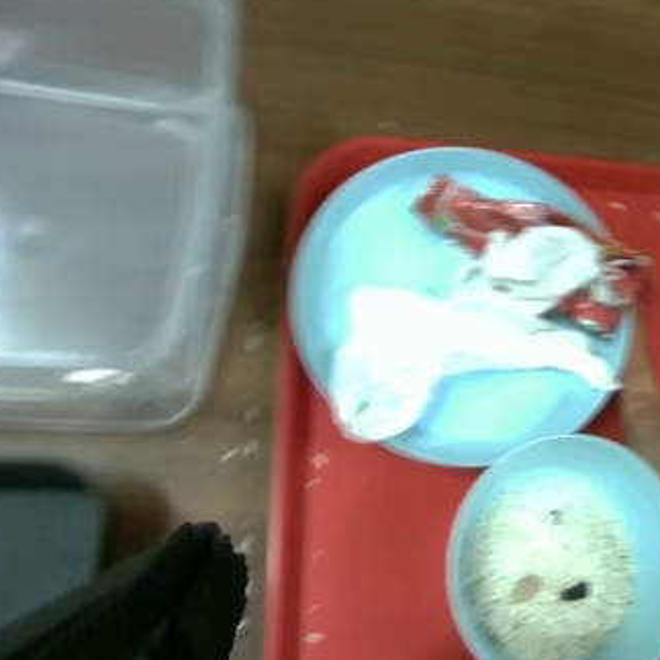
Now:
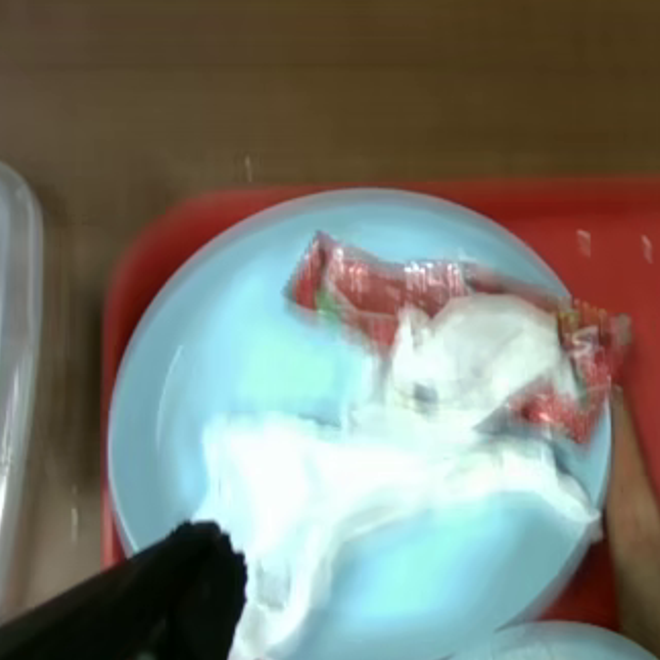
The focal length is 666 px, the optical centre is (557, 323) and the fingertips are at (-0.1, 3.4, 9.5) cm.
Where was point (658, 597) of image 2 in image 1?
[653, 445]
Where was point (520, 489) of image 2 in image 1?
[561, 366]
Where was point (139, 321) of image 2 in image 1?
[313, 216]
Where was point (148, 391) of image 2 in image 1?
[317, 260]
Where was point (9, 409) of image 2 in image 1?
[224, 262]
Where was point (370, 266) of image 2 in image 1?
[474, 199]
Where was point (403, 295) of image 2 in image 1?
[496, 220]
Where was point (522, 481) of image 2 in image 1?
[564, 358]
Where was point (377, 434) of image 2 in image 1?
[469, 311]
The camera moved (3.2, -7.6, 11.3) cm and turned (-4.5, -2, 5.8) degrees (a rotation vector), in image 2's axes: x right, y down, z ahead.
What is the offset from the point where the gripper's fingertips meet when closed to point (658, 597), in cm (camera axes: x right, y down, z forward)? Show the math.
In image 1: (653, 445)
Lens distortion: small
With the camera's turn undone = (653, 445) rotated by (4.5, 2, -5.8) degrees = (685, 381)
Parallax in y = 381 - 597 = -216 px
Pixels from centre = 381 - 323 = 58 px
Depth = (focal length * move down - pixels from centre * move ahead) / parallax = (666 * (-7.6) - 58 * 11.3) / (-216) = (-5061.6 - 655.4) / (-216) = -5717 / (-216) = 26.5 cm
Right of the camera = (x - centre x) * depth / focal length = (658 - 557) * 26.5 / 666 = 4.0 cm
Down from the camera = (y - centre y) * depth / focal length = (597 - 323) * 26.5 / 666 = 10.9 cm
From the fingertips = (right, down, depth) - fingertips = (4.0, 10.9, 26.5) - (-0.1, 3.4, 9.5) = (4.1, 7.5, 17.0) cm
Would closing now pinch that exact spot? no
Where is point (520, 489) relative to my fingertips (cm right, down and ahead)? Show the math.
In image 1: (561, 366)
Lens distortion: small
With the camera's turn undone = (561, 366) rotated by (4.5, 2, -5.8) degrees = (586, 312)
Parallax in y = 312 - 489 = -177 px
Pixels from centre = 312 - 323 = -11 px
Depth = (focal length * move down - pixels from centre * move ahead) / parallax = (666 * (-7.6) - (-11) * 11.3) / (-177) = (-5061.6 - (-124.3)) / (-177) = -4937.3 / (-177) = 27.9 cm
Right of the camera = (x - centre x) * depth / focal length = (520 - 557) * 27.9 / 666 = -1.5 cm
Down from the camera = (y - centre y) * depth / focal length = (489 - 323) * 27.9 / 666 = 7.0 cm
From the fingertips = (right, down, depth) - fingertips = (-1.5, 7.0, 27.9) - (-0.1, 3.4, 9.5) = (-1.4, 3.6, 18.4) cm
Would closing now pinch that exact spot? no
